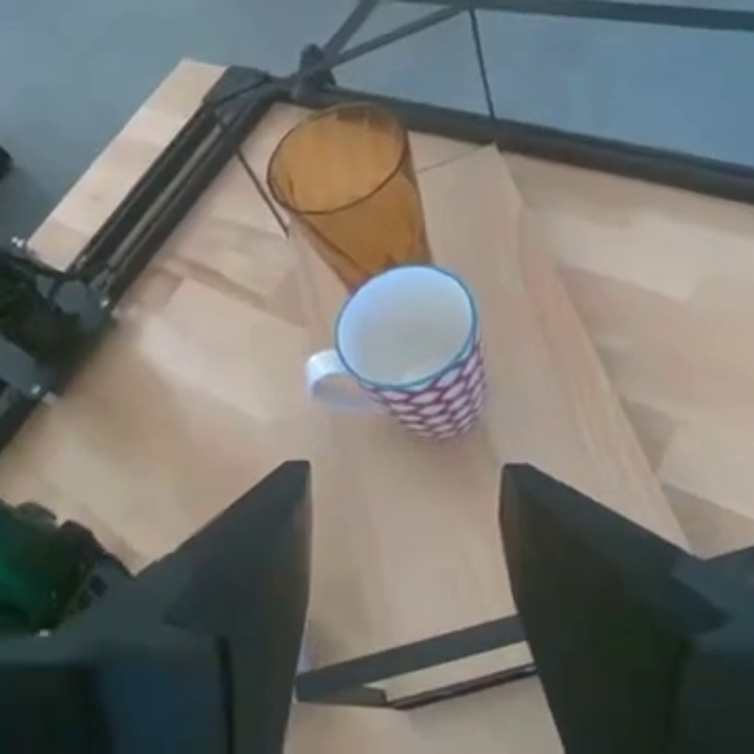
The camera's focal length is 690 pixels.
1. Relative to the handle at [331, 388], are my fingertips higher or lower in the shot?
lower
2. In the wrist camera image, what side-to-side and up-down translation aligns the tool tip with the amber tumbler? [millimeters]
left 23mm, up 31mm
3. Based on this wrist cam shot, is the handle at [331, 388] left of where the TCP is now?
yes
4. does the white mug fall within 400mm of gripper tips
yes
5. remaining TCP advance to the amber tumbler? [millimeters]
around 366mm
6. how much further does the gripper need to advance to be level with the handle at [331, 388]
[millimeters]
around 297mm
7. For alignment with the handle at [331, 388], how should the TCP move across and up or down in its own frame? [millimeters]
left 28mm, down 97mm
